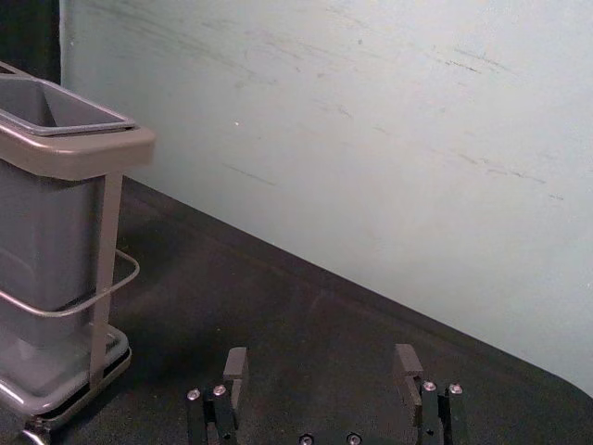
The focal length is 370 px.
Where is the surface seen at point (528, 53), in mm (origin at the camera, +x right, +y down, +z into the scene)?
(346, -253, 537)

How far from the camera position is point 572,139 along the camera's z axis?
1.831 ft

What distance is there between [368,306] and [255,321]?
0.428 feet

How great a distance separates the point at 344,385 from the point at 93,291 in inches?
7.85

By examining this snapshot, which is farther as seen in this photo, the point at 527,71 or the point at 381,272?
the point at 381,272

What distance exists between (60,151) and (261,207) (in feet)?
2.091

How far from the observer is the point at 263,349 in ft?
0.972

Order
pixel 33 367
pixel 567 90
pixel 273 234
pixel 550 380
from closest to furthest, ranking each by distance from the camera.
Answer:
pixel 33 367
pixel 550 380
pixel 567 90
pixel 273 234

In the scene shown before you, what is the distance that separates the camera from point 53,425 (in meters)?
0.195

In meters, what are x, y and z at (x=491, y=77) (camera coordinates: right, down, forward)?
(0.304, -0.227, 0.562)

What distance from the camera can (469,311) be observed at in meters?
0.707

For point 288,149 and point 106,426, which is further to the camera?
point 288,149

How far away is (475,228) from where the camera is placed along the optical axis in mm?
649

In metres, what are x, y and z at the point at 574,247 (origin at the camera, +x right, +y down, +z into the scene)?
(0.470, 0.042, 0.611)

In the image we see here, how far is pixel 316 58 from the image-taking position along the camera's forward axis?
0.631 m

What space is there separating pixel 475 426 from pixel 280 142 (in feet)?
1.803

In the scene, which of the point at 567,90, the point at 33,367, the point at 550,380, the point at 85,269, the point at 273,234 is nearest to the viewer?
the point at 85,269

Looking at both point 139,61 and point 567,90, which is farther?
point 139,61

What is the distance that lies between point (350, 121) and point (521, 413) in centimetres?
49.1

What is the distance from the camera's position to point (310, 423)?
10.09 inches

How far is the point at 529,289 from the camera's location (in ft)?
2.157

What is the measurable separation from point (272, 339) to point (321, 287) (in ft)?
0.330

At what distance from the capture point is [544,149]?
57.4cm
